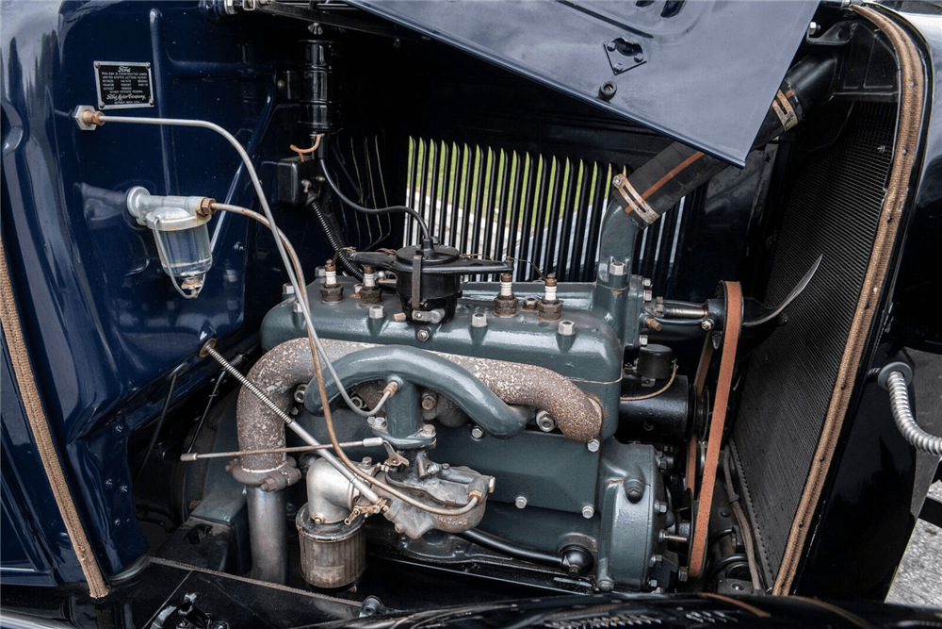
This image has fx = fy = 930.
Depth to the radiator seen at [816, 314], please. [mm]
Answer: about 1197 millimetres
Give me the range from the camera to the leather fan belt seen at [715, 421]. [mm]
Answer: about 1267 millimetres
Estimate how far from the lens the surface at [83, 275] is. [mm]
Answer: about 1003 millimetres
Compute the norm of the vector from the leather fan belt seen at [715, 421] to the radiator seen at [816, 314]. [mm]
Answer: about 196 millimetres
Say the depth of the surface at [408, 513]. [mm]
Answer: about 1132 millimetres
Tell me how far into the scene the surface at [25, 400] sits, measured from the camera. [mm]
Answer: about 1005 millimetres
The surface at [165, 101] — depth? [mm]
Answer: about 1081 millimetres
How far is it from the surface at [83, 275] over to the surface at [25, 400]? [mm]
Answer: about 149 millimetres
